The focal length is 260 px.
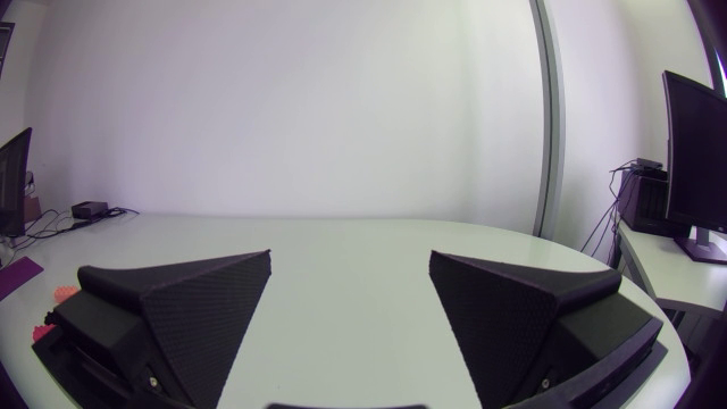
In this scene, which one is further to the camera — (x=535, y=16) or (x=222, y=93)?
(x=222, y=93)

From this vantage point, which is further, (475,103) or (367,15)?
(475,103)

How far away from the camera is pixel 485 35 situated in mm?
684

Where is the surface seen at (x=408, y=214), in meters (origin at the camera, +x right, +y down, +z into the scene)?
(0.173, 0.072, 0.811)

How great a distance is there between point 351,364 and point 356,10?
0.875m

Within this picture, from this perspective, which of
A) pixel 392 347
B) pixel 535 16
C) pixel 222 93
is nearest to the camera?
pixel 392 347

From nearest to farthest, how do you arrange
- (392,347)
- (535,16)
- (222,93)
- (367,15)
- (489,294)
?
1. (489,294)
2. (392,347)
3. (535,16)
4. (367,15)
5. (222,93)

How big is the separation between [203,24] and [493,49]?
3.330 feet

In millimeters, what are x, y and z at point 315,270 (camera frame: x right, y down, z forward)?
(-74, 152, 475)

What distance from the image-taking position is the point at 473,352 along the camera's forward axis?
0.230ft

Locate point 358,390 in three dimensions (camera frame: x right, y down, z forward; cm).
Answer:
(0.5, 20.7, 21.2)

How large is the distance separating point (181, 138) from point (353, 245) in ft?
2.296

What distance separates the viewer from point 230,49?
689mm

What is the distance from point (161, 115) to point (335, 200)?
0.721 metres

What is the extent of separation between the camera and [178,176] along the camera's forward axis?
77.8cm

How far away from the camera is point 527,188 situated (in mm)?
794

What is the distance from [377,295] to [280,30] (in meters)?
0.786

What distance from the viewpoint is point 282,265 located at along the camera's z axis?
49.6 centimetres

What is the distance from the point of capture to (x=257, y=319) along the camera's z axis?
323 mm

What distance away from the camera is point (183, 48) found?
677mm

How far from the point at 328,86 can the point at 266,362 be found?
2.313ft

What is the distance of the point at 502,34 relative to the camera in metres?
0.679
